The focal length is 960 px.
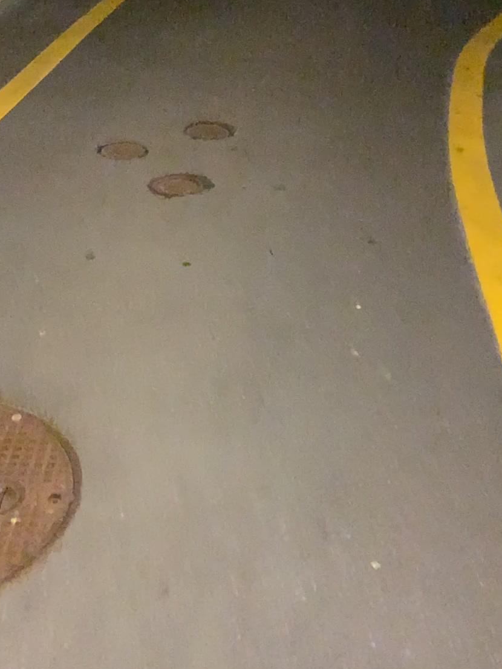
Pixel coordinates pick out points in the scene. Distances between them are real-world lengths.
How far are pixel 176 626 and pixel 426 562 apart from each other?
0.53 metres

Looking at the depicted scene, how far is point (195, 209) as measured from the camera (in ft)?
11.6

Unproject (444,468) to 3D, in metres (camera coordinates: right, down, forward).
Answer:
(0.45, 0.31, 2.27)

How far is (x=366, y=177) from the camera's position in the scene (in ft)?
12.5

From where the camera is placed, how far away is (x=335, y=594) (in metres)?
1.92

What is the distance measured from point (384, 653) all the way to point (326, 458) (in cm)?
58

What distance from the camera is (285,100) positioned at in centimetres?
462

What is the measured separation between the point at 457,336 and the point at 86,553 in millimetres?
1283

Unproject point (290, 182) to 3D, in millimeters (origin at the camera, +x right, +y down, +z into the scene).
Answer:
(153, -600, 3775)

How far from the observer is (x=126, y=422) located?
2.41m

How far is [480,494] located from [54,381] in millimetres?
1122

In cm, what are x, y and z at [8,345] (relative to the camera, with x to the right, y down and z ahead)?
(-69, 3, 270)

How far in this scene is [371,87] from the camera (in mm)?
4779

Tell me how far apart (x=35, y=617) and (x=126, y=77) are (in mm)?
3549

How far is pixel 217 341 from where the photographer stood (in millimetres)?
2743

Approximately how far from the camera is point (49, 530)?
207 cm

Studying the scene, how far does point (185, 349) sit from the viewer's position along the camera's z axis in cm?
270
